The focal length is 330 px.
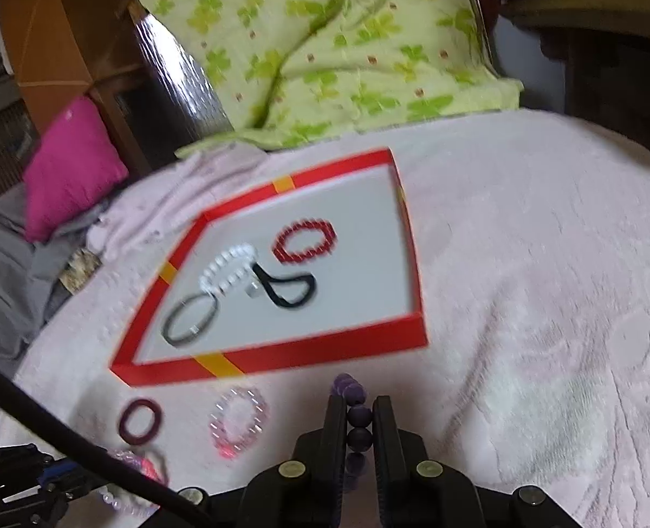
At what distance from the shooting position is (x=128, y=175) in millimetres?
807

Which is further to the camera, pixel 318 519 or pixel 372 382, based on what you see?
pixel 372 382

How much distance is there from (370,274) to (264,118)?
801 millimetres

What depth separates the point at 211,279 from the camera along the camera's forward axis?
33.0 cm

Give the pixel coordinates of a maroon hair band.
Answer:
[139,419]

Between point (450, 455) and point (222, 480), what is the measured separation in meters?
0.131

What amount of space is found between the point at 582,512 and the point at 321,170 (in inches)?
15.88

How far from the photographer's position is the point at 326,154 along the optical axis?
54.9 centimetres

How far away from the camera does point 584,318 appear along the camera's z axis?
0.525 ft

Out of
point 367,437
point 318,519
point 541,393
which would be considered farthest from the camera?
point 541,393

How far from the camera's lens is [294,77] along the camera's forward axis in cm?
77.9

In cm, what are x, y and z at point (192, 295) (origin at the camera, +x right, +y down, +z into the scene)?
(-13.6, 2.9, 32.1)

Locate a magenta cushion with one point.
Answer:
(70, 174)

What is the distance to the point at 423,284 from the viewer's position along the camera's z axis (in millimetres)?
228

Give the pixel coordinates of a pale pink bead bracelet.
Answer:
(238, 421)

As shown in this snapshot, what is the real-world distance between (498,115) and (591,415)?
54.5 centimetres

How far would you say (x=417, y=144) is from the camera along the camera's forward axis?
0.458 m

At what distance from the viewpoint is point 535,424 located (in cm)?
12.5

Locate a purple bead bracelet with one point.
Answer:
[358,413]

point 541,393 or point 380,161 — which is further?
point 380,161

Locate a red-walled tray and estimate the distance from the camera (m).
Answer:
[294,353], 0.195 m

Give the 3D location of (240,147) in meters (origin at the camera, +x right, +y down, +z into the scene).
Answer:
(-0.182, -0.254, 0.674)
